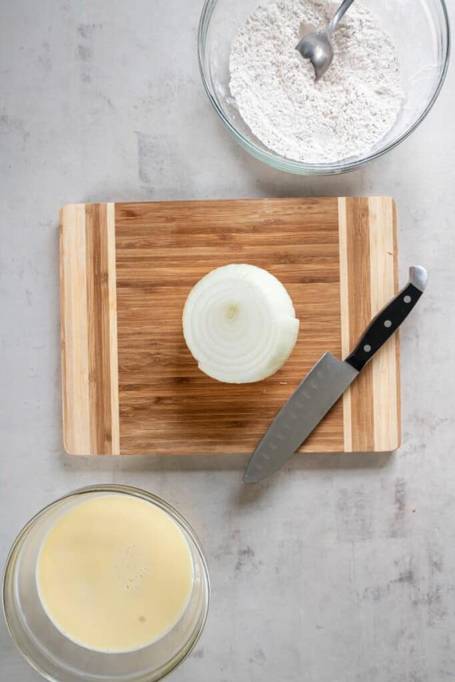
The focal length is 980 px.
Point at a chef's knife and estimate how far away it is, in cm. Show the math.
Pixel: (330, 385)
Opposite edges: (244, 481), (426, 270)
Apparent size = √((426 − 244)² + (481 − 270)²) = 279 px
True size ≈ 26.2 cm
Distance from the camera = focal length × true size ÷ apparent size = 980 × 26.2 ÷ 279 = 92.0 cm
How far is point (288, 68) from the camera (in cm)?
91.7
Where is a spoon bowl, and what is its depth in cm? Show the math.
Pixel: (317, 51)
Opposite edges: (312, 32), (323, 74)
Apparent size = √((323 − 312)² + (74 − 32)²) = 43 px
True size ≈ 4.0 cm
Distance from the camera = focal length × true size ÷ apparent size = 980 × 4.0 ÷ 43 = 91.2 cm
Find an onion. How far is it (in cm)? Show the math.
Pixel: (240, 324)
Opposite edges: (228, 265), (251, 381)
Apparent size = √((251 − 228)² + (381 − 265)²) = 118 px
True size ≈ 10.7 cm
Distance from the camera = focal length × true size ÷ apparent size = 980 × 10.7 ÷ 118 = 88.9 cm
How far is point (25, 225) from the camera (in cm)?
96.2
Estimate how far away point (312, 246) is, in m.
0.93
